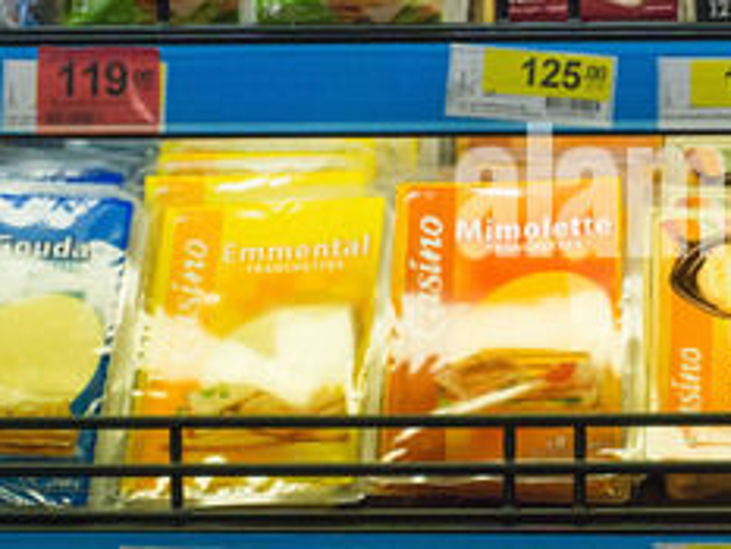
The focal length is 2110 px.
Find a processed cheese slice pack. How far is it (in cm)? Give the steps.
Position in the image: (506, 334)
Edge pixels: (490, 497), (519, 183)
Span in pixels = sqrt((519 - 490)**2 + (497 - 183)**2) = 315 px
Physical span ~ 18.5 cm
Depth = focal length * physical span / span in pixels = 2110 * 18.5 / 315 = 123.9 cm
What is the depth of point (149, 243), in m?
1.282
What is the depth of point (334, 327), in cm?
122.8
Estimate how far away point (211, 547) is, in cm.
109.0
